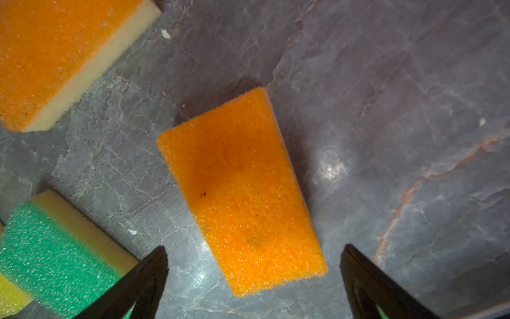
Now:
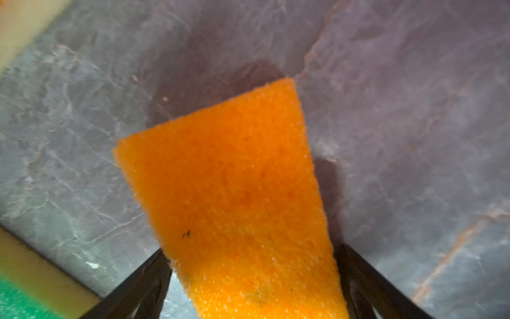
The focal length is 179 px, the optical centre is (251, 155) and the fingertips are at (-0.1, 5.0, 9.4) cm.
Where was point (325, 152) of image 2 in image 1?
[293, 136]
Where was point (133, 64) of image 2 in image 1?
[162, 84]
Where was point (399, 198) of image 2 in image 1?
[352, 166]
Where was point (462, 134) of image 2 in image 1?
[389, 116]
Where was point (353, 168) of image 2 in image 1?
[315, 146]
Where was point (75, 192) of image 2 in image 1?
[122, 175]
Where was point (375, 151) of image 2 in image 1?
[329, 131]
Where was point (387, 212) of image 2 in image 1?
[345, 177]
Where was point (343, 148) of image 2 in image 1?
[306, 132]
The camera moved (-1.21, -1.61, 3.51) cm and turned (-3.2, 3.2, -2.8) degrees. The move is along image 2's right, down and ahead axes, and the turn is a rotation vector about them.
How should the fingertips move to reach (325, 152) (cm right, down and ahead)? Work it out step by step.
Match in image 1: (293, 136)
Lens distortion: small
Without the rotation = (293, 136) rotated by (3.2, -3.2, 2.8) degrees = (284, 128)
Parallax in x = 284 - 325 = -41 px
Pixels from centre = 284 - 251 = 33 px
Depth = (focal length · move right - pixels from centre · move ahead) / parallax = (179 · (-1.21) - 33 · 3.51) / (-41) = (-216.59 - 115.83) / (-41) = -332.42 / (-41) = 8.1 cm
Right of the camera = (x - centre x) · depth / focal length = (325 - 251) · 8.1 / 179 = 3.3 cm
Down from the camera = (y - centre y) · depth / focal length = (152 - 155) · 8.1 / 179 = -0.1 cm
Offset = (right, down, depth) - fingertips = (3.3, -0.1, 8.1) - (-0.1, 5.0, 9.4) = (3.4, -5.1, -1.3) cm
Would closing now pinch that exact spot? no
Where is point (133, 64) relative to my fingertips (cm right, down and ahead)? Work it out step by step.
Match in image 1: (162, 84)
Lens distortion: small
Without the rotation = (162, 84) rotated by (3.2, -3.2, 2.8) degrees = (151, 65)
Parallax in x = 151 - 133 = 18 px
Pixels from centre = 151 - 251 = -100 px
Depth = (focal length · move right - pixels from centre · move ahead) / parallax = (179 · (-1.21) - (-100) · 3.51) / 18 = (-216.59 - (-351)) / 18 = 134.41 / 18 = 7.5 cm
Right of the camera ≈ -4.9 cm
Down from the camera ≈ -3.5 cm
Offset = (right, down, depth) - fingertips = (-4.9, -3.5, 7.5) - (-0.1, 5.0, 9.4) = (-4.8, -8.5, -1.9) cm
Would closing now pinch that exact spot? no
